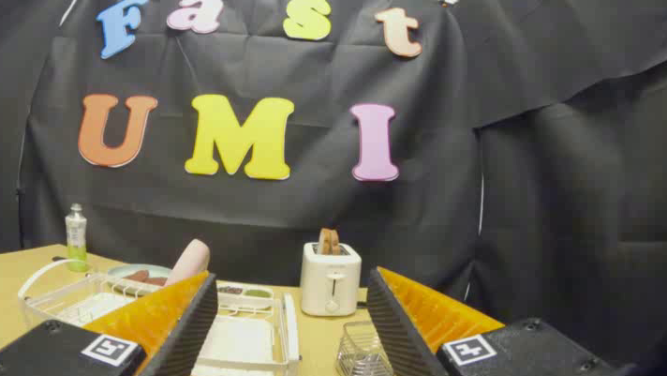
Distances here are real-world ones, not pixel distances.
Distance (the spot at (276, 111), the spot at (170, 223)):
54.0 cm
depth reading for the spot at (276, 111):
93.8 cm
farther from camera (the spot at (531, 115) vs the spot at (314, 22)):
the spot at (314, 22)
